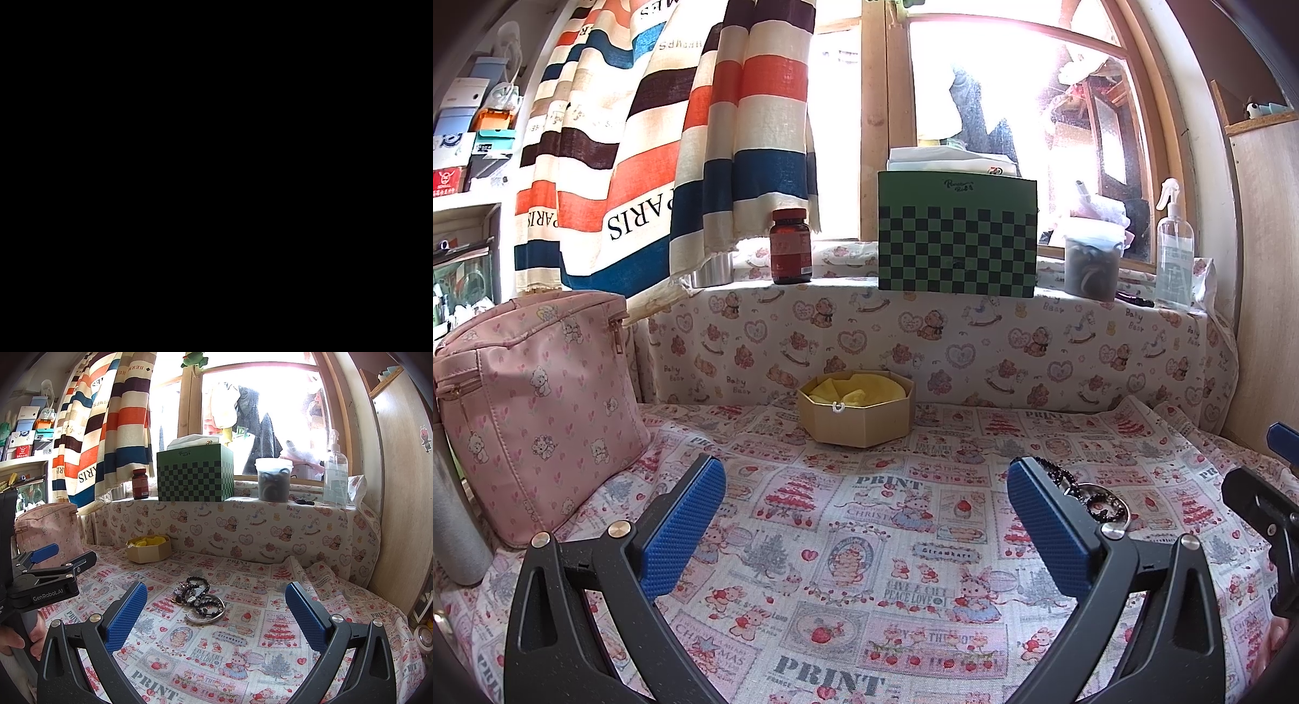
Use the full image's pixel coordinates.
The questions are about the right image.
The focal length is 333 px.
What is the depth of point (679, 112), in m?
0.34
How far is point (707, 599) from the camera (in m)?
0.14
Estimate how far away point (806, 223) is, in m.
0.44
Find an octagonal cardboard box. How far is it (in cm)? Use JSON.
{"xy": [857, 406], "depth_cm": 29.8}
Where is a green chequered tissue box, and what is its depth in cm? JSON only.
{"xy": [957, 233], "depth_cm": 32.0}
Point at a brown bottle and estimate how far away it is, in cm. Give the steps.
Position in the image: (790, 247)
Opposite edges: (768, 247), (811, 246)
Size in pixels = √((811 - 768)² + (247 - 246)²) = 43 px
Real size ≈ 5.5 cm
Distance = focal length × real size / size in pixels = 333 × 5.5 / 43 = 42.6 cm
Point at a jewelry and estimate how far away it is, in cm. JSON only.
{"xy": [1091, 493], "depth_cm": 21.7}
